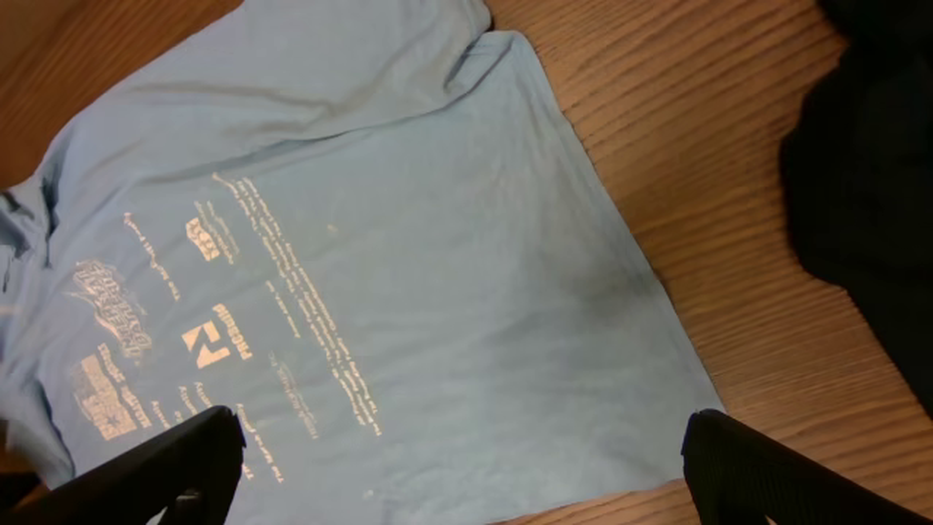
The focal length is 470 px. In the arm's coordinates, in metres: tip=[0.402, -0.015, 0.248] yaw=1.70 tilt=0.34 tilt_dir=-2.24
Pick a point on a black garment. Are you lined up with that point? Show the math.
Black garment: at (856, 150)
Where the gripper would land: (549, 244)
Offset right in the picture ≈ 0.152 m
Offset up in the picture ≈ 0.063 m
Picture right, in the arm's axes = (cos(yaw), sin(yaw)) = (cos(1.70), sin(1.70)) = (-0.129, 0.992)
Picture up, in the arm's axes = (-sin(yaw), cos(yaw)) = (-0.992, -0.129)
Move = offset right * picture right + offset up * picture up = 0.152 * (-0.129, 0.992) + 0.063 * (-0.992, -0.129) = (-0.082, 0.143) m
New position = tip + move = (0.402, -0.015) + (-0.082, 0.143) = (0.320, 0.128) m
Distance to move = sqrt((-0.082)^2 + 0.143^2) = 0.165 m
Lined up (within 0.02 m)? 0.165 >= 0.02, so no
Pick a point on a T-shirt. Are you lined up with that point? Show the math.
T-shirt: at (318, 248)
Where the gripper would land: (549, 244)
Offset right in the picture ≈ -0.187 m
Offset up in the picture ≈ -0.012 m
Picture right, in the arm's axes = (cos(yaw), sin(yaw)) = (cos(1.70), sin(1.70)) = (-0.129, 0.992)
Picture up, in the arm's axes = (-sin(yaw), cos(yaw)) = (-0.992, -0.129)
Move = offset right * picture right + offset up * picture up = -0.187 * (-0.129, 0.992) + (-0.012) * (-0.992, -0.129) = (0.036, -0.184) m
New position = tip + move = (0.402, -0.015) + (0.036, -0.184) = (0.438, -0.199) m
Distance to move = sqrt(0.036^2 + (-0.184)^2) = 0.187 m
Lined up (within 0.02 m)? 0.187 >= 0.02, so no
